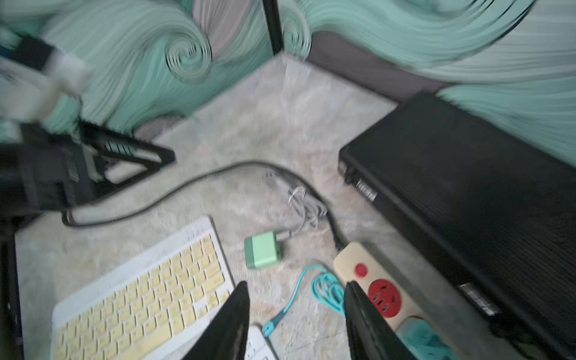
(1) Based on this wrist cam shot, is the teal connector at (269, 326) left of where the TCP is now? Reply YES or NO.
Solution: YES
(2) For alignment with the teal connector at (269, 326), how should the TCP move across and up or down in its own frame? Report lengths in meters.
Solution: Move the gripper 0.031 meters left and 0.183 meters down.
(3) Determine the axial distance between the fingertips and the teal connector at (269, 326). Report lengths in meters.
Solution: About 0.087 meters, forward only.
